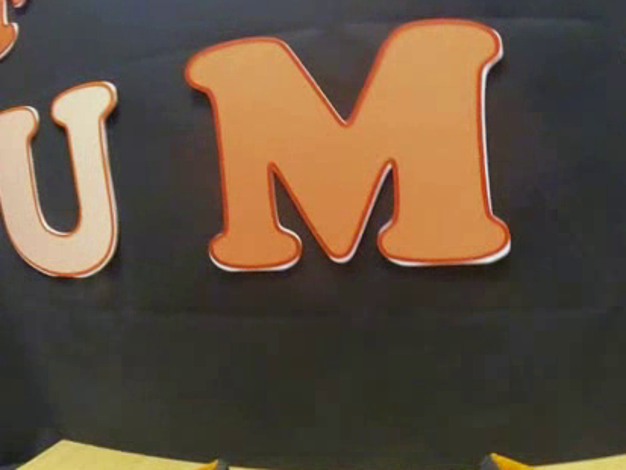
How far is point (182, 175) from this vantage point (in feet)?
2.014

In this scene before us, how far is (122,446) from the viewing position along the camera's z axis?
76.6cm

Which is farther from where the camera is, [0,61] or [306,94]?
[0,61]

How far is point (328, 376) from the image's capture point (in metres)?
0.640

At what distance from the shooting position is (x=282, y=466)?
70.1 centimetres

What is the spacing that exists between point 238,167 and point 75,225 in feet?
0.965

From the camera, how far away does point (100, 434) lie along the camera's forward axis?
768 millimetres

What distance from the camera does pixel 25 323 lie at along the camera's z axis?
2.426 feet

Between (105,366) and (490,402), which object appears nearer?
(490,402)

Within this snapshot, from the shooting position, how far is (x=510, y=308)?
56.8 centimetres

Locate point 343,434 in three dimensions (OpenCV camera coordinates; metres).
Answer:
(0.042, 0.332, 0.660)

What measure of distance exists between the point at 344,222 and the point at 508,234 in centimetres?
19.7

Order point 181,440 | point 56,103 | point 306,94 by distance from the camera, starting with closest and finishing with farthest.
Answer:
1. point 306,94
2. point 56,103
3. point 181,440

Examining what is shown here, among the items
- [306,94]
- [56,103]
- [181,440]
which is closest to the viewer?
[306,94]

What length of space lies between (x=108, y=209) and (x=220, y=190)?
0.181 m

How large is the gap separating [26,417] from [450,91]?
0.966 meters

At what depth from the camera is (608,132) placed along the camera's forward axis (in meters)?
0.494

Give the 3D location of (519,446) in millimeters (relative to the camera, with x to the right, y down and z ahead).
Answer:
(309, 361, 622)

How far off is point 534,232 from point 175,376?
0.559m

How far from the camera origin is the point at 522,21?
489 millimetres

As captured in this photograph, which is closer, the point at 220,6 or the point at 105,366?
the point at 220,6

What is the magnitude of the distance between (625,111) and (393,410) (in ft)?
1.791

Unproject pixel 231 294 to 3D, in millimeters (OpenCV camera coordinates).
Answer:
(-110, 90, 637)
